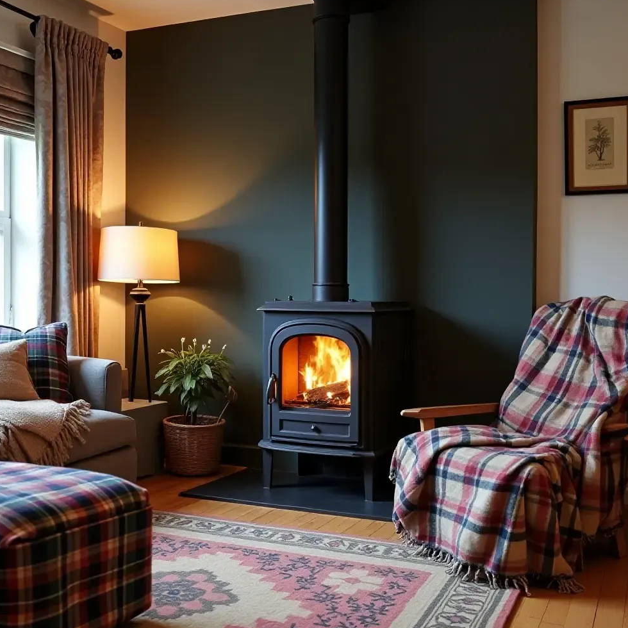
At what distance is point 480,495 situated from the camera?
2.64 metres

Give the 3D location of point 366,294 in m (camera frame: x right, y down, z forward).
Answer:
(0.27, -0.10, 4.07)

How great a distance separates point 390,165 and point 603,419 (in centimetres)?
174

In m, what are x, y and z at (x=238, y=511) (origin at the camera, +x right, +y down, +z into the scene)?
(-0.34, 0.88, 3.50)

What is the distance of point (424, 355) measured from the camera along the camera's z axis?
13.0 feet

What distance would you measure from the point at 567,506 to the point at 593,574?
27 centimetres

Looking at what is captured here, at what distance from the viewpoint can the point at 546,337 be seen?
3370 mm

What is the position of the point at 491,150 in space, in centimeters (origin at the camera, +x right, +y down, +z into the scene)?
(86, -79, 381)

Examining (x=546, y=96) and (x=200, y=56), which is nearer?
(x=546, y=96)

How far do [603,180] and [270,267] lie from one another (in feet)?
5.77

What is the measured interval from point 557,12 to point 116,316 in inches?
113

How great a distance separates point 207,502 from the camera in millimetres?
3649

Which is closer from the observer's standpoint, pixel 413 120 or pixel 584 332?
pixel 584 332

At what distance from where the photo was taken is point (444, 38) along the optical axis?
389 cm

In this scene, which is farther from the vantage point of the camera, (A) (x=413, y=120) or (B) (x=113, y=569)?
(A) (x=413, y=120)

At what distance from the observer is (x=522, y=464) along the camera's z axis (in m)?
2.61

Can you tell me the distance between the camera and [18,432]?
2.84 meters

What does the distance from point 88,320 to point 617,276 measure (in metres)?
2.67

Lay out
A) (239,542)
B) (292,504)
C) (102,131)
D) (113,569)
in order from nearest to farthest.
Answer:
(113,569) → (239,542) → (292,504) → (102,131)

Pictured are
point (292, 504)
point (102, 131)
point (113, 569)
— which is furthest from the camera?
point (102, 131)

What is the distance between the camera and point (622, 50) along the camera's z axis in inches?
142

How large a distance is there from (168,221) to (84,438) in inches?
71.5

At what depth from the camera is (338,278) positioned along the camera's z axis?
380 cm
